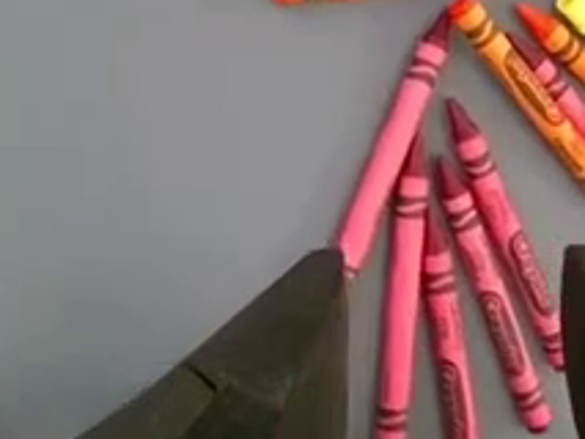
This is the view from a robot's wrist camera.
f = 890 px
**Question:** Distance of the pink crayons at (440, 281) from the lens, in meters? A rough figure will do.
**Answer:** 0.25 meters

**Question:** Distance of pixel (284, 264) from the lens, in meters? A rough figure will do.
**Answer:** 0.25 meters

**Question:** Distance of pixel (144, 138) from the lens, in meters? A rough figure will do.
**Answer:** 0.23 meters

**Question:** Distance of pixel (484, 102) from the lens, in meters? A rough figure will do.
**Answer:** 0.26 meters

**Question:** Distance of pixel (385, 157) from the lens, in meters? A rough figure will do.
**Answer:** 0.25 meters

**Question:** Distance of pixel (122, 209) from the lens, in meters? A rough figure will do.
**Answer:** 0.23 meters

